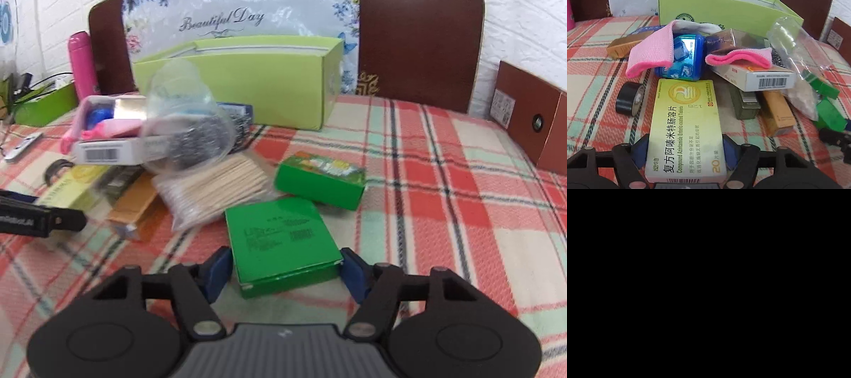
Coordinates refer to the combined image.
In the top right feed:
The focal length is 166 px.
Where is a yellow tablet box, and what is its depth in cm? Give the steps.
Position in the image: (686, 124)
Endpoints: (650, 130), (721, 131)
Span in pixels = √((721 − 650)² + (131 − 130)²) = 71 px
Physical span ≈ 6.1 cm
Distance = focal length × physical span ÷ span in pixels = 166 × 6.1 ÷ 71 = 14.3 cm
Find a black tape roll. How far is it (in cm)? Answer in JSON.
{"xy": [629, 101], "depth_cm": 16.3}
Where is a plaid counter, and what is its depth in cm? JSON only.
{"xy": [572, 91], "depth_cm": 19.7}
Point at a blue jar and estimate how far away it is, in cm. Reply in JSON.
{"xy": [686, 58], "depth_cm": 17.4}
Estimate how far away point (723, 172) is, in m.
0.107
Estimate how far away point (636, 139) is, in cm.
16.0
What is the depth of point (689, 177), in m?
0.109
